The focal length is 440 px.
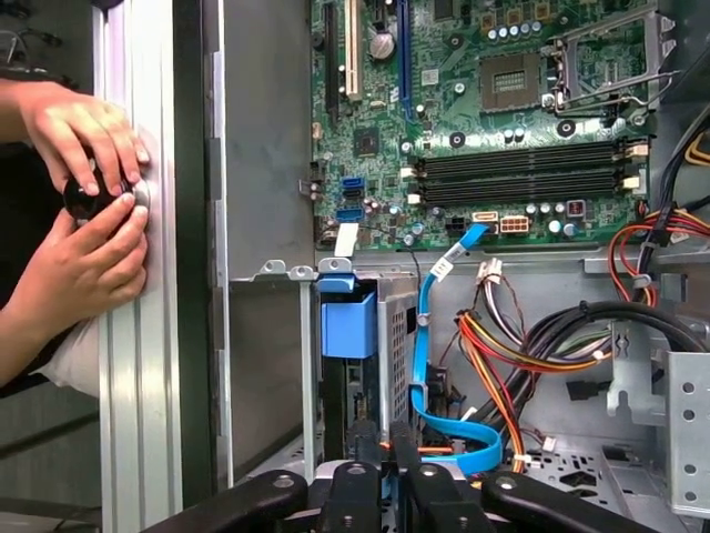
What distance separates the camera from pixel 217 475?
0.23 metres

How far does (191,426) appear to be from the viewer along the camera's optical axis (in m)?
0.23

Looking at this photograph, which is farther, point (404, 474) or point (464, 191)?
point (464, 191)

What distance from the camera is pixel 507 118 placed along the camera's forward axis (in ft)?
1.05

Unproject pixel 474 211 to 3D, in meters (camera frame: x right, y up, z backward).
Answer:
(0.090, 0.046, -0.330)

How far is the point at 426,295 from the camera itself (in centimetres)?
29.4

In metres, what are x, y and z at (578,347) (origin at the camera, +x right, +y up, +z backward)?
(0.155, -0.052, -0.302)

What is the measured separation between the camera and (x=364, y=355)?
0.695 feet

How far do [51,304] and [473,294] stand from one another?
1.353ft

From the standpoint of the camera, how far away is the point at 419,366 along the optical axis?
28.0cm

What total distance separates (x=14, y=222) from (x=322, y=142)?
531mm

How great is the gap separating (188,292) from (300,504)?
151 millimetres

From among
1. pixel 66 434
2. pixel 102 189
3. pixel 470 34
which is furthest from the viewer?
pixel 66 434

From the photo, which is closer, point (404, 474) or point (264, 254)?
point (404, 474)

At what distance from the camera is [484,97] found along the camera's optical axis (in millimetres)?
325

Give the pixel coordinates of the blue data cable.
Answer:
(422, 366)

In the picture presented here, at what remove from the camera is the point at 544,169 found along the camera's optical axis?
12.14 inches

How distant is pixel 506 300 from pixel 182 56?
265 mm
